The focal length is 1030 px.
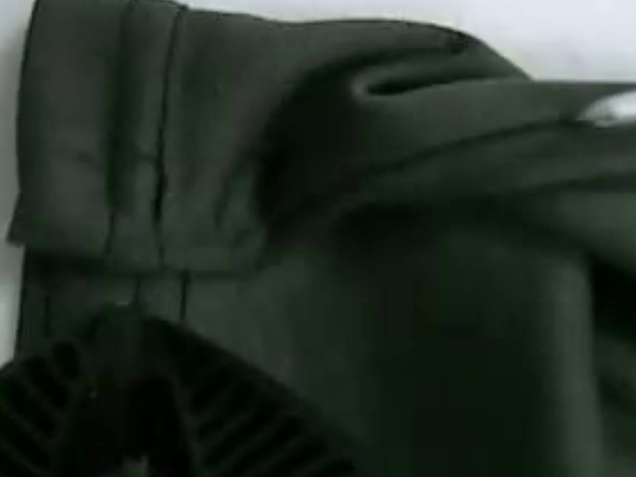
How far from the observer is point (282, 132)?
0.138 metres

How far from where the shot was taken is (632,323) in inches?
5.70

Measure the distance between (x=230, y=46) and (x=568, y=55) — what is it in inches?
2.02

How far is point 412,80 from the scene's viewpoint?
138mm

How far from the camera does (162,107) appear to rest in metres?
0.132

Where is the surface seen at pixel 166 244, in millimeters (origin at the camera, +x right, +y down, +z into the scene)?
(-19, 1, 133)

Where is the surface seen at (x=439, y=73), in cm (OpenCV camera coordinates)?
(1.6, -2.2, 13.9)

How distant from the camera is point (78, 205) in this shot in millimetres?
131

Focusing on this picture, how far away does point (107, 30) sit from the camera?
13.3cm

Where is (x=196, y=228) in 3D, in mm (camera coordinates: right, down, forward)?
(-16, -1, 134)

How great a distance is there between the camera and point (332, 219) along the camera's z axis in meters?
0.138

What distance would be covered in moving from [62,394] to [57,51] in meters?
0.047

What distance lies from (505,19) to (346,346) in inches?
2.08

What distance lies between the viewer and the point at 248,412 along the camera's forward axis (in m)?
0.110

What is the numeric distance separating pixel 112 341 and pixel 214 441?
0.90 inches

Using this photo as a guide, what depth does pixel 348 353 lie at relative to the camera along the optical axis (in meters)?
0.143
